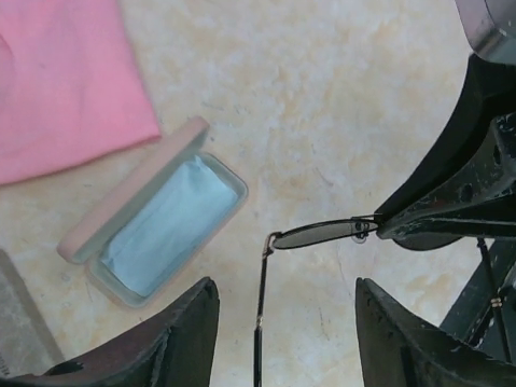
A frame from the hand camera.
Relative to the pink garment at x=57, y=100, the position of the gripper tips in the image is lower.
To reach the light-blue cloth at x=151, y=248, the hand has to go left.
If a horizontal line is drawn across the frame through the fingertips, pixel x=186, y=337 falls below it.
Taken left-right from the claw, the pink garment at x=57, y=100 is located 224 mm to the left.
